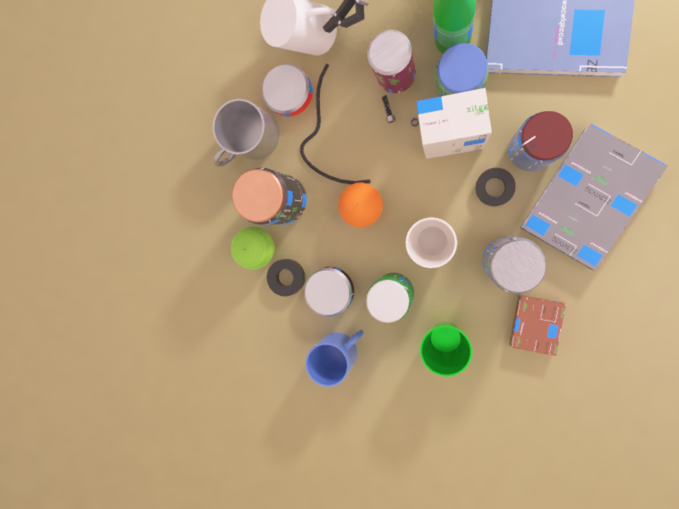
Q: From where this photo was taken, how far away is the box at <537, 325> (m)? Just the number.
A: 0.86
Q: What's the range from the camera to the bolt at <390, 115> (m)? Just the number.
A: 0.90
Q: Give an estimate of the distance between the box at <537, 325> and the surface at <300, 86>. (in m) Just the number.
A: 0.56
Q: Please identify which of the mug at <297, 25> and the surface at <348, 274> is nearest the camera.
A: mug at <297, 25>
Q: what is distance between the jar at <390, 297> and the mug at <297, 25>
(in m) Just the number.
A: 0.44
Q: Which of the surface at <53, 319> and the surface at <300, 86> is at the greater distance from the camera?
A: surface at <53, 319>
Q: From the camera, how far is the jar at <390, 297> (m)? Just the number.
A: 0.81
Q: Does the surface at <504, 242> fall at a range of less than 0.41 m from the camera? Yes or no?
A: no
